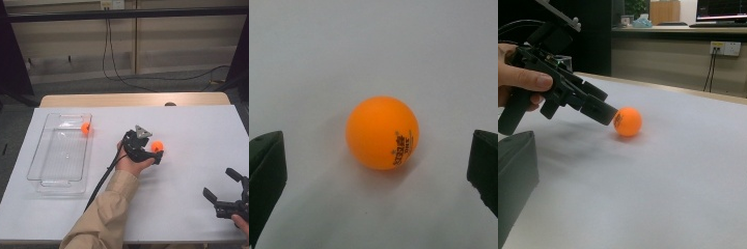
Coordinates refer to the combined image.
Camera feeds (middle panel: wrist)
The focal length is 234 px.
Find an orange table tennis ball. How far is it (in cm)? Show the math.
Location: (382, 132)
Endpoints: (352, 110), (410, 154)
Size in the image = √((410 − 352)² + (154 − 110)²) = 73 px
Real size ≈ 3.6 cm
Depth = focal length × real size / size in the image = 234 × 3.6 / 73 = 11.5 cm
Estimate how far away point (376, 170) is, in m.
0.14
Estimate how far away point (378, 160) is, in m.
0.12
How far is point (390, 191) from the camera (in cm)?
13.2
